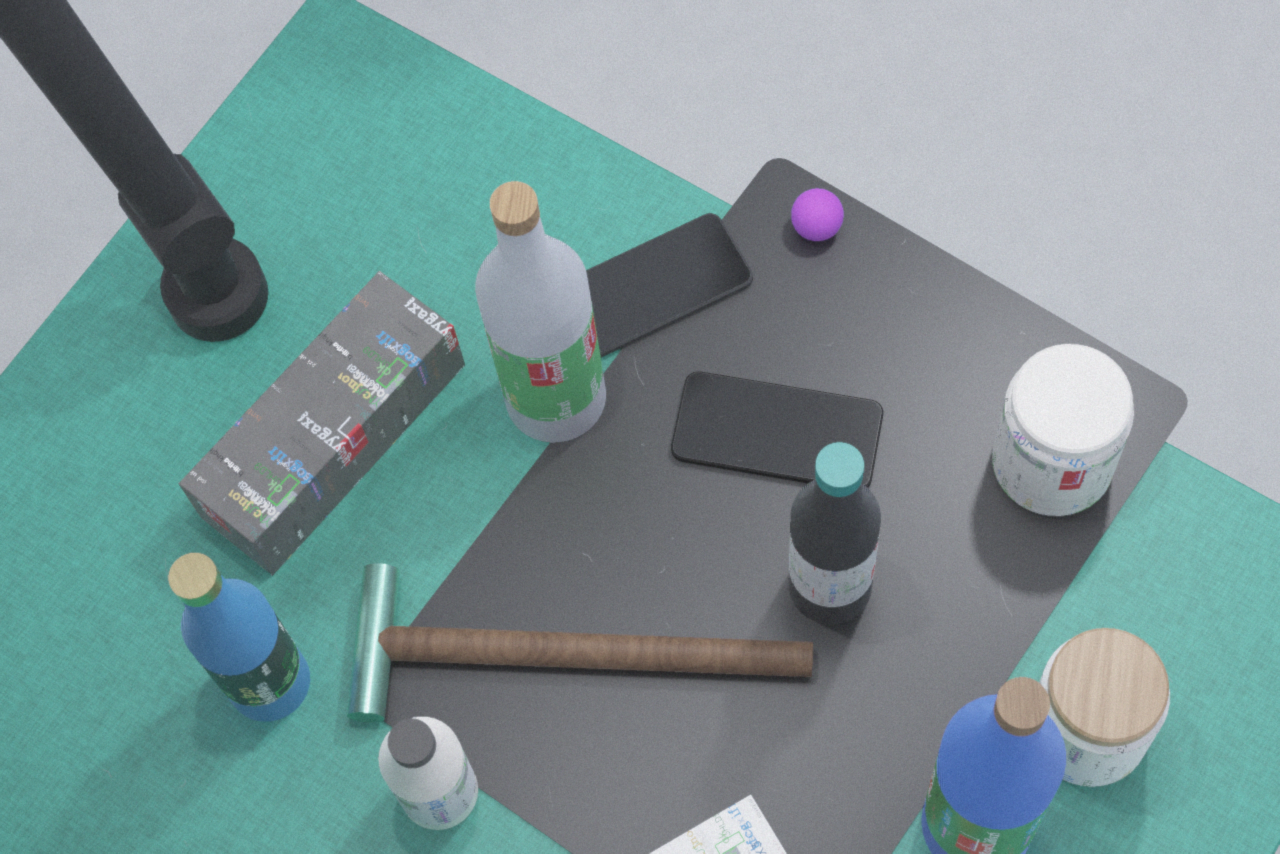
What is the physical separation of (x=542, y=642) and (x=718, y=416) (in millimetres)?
219

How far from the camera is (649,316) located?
1684mm

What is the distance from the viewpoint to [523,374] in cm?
154.8

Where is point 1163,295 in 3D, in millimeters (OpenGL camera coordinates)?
(587, 147, -2496)

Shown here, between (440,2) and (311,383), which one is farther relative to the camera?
(440,2)

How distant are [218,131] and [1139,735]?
86.1cm

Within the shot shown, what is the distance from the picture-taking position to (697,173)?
101.91 inches

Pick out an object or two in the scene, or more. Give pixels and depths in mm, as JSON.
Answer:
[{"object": "hammer", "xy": [537, 649], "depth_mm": 1569}]

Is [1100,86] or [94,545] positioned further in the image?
[1100,86]

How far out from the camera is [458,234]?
173.2cm

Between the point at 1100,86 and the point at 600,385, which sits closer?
the point at 600,385

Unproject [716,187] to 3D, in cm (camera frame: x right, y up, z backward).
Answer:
(8.9, 27.8, -258.0)

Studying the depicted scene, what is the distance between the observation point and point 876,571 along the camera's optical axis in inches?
63.16

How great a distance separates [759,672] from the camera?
156.3 cm

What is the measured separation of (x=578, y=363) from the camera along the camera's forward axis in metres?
1.553

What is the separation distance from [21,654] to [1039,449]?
2.439ft

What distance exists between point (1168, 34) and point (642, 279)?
1174 mm

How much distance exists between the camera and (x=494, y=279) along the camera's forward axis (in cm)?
146.8
